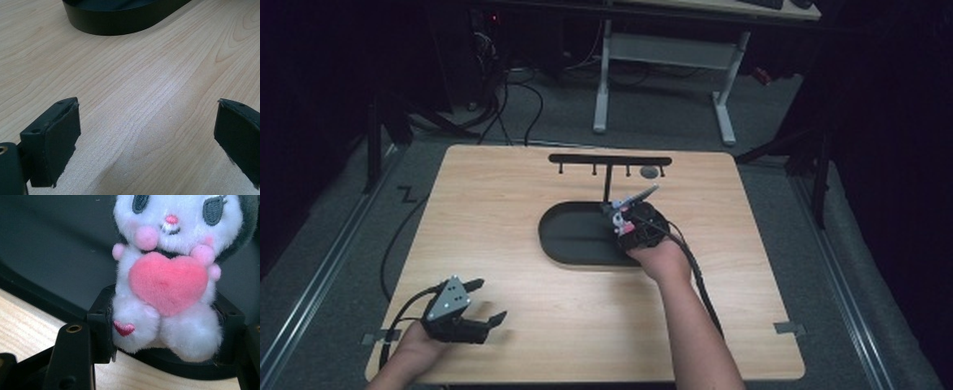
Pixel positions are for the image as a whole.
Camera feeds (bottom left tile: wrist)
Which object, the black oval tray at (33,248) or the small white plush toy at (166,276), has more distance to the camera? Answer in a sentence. I think the black oval tray.
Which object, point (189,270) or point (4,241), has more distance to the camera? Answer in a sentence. I think point (4,241).
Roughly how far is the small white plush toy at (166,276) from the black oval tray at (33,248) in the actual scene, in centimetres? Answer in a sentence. I get 14.6 cm.
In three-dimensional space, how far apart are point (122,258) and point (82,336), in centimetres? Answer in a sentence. I get 3.5 cm.
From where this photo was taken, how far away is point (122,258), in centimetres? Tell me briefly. Close to 7.5 cm.
